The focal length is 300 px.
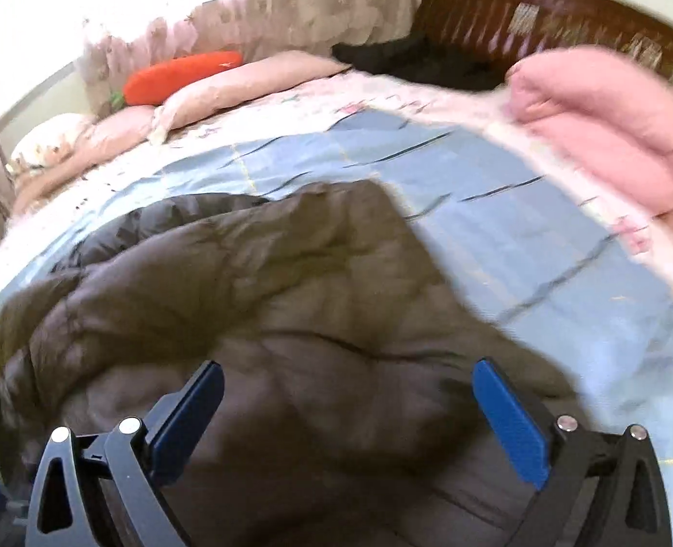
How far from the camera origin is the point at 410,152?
49.4 cm

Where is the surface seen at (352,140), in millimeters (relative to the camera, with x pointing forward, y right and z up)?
(544, 29, 260)

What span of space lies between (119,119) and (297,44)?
0.788m

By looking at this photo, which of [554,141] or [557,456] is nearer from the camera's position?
[557,456]

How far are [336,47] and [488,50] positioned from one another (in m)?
0.634

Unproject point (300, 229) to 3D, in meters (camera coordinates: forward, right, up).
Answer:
(0.244, -0.030, 0.036)

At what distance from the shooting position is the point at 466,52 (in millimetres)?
954

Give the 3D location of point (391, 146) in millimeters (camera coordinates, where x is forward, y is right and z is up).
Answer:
(519, 100, 239)

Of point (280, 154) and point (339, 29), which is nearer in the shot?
point (280, 154)

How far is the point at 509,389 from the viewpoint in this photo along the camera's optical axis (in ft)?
0.264

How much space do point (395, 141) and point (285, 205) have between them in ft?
1.238

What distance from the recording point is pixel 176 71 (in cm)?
80.8

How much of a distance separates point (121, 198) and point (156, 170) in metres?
0.114

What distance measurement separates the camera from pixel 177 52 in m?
0.825

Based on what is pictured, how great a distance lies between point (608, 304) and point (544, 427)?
0.289 m

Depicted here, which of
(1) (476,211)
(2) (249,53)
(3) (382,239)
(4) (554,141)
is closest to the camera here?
(3) (382,239)

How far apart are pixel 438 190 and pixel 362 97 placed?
1.798 ft

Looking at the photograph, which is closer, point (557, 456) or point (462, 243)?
point (557, 456)

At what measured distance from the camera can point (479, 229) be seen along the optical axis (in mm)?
324

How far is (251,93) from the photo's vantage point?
0.792 metres

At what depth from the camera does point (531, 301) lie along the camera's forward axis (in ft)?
0.797

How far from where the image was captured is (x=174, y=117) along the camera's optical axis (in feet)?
2.240

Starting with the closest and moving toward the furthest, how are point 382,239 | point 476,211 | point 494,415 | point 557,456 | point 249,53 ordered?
point 557,456 → point 494,415 → point 382,239 → point 476,211 → point 249,53
